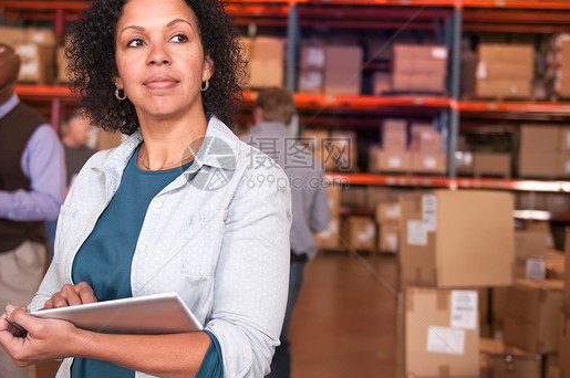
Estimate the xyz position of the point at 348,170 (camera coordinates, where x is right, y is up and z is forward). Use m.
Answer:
(0.72, 0.21, 7.06)

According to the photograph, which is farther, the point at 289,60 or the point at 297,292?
the point at 289,60

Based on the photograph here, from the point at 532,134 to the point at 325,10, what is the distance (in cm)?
238

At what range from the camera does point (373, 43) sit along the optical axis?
26.1 ft

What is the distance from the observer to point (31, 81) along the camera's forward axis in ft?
18.4

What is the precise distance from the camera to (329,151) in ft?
20.4

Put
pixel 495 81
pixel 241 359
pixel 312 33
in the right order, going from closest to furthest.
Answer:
1. pixel 241 359
2. pixel 495 81
3. pixel 312 33

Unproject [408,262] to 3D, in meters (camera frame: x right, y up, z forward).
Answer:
(0.52, -0.30, 2.59)

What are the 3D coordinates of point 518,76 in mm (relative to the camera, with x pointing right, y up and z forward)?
(2141, 1035, 5675)

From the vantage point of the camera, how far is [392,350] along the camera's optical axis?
13.2ft

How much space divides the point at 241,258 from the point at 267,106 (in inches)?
75.0

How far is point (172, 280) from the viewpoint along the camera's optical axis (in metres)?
0.93

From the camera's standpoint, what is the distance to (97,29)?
128cm

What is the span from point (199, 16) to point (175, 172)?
35 cm

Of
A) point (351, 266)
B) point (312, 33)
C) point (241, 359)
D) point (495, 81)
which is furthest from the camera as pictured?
point (312, 33)

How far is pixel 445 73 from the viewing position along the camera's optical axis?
5810 millimetres

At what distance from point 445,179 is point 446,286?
3509 millimetres

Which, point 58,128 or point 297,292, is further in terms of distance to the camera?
point 58,128

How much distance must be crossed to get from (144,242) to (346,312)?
4.08 meters

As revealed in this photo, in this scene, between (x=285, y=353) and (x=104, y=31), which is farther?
(x=285, y=353)

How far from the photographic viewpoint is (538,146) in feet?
19.7

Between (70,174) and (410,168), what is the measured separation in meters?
3.15

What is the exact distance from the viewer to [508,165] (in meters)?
6.15
